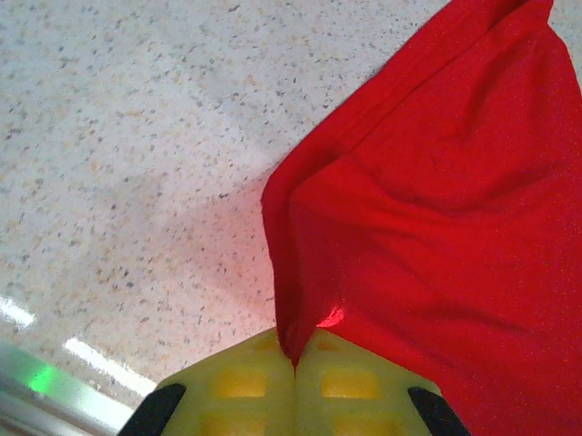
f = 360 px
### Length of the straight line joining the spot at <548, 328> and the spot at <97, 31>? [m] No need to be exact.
The distance is about 0.43 meters.

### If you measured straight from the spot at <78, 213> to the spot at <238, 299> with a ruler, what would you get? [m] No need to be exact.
approx 0.11 meters

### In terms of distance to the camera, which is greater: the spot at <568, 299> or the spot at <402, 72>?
The spot at <568, 299>.

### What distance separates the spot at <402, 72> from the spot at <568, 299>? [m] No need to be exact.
Somewhere around 0.27 meters.

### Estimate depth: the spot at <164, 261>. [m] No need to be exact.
0.22 meters.

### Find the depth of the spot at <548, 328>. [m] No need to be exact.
The spot at <548, 328> sits about 0.33 meters away.

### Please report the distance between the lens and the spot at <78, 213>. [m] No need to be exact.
I'd estimate 0.20 meters.

